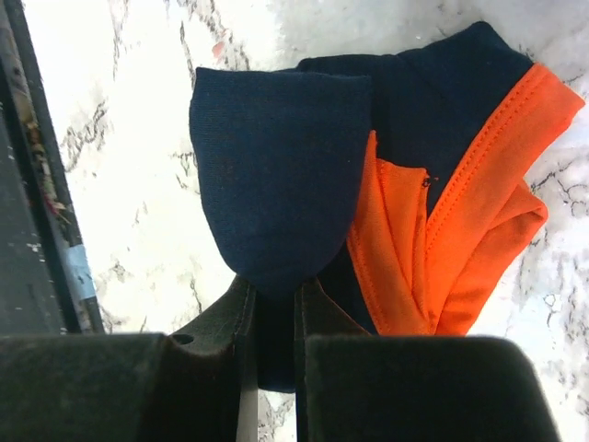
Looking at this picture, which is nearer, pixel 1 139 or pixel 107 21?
pixel 107 21

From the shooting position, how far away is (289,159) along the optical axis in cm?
10.3

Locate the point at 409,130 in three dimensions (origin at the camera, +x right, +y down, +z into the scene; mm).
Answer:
(38, -31, 120)

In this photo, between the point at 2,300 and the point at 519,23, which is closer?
the point at 519,23

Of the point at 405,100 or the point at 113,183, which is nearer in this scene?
the point at 405,100

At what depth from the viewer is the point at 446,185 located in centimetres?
12.0

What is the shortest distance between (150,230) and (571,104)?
17.1 centimetres

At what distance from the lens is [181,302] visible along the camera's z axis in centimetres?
18.1

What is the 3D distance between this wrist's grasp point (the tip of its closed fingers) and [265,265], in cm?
3.9

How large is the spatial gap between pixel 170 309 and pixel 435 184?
0.460 feet

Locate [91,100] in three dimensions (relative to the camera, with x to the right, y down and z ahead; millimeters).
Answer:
(-93, -55, 162)

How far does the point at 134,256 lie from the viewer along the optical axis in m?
0.18

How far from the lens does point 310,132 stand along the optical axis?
10.2 centimetres

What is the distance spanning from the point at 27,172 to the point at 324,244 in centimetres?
17.1

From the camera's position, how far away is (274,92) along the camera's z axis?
9.8 cm

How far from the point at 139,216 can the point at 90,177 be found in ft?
0.10

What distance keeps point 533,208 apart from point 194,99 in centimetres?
11.3

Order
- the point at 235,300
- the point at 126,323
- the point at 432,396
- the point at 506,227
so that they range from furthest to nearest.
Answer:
the point at 126,323, the point at 506,227, the point at 235,300, the point at 432,396

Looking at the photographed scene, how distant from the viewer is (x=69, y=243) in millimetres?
208

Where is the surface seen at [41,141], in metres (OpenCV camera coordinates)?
(-0.132, -0.042, 0.185)

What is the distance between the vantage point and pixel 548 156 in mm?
124

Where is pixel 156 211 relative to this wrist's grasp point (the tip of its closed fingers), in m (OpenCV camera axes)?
(-0.060, -0.025, 0.021)

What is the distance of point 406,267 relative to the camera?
12.9 cm

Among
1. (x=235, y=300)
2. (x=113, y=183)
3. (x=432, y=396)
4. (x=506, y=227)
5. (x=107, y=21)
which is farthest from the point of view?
(x=113, y=183)

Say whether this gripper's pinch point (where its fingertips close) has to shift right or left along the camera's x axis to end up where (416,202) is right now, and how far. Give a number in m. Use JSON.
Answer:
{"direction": "right", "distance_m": 0.047}

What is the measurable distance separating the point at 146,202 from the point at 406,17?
0.435 feet

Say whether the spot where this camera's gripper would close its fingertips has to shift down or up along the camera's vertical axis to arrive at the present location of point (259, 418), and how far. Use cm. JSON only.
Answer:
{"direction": "down", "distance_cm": 2.8}
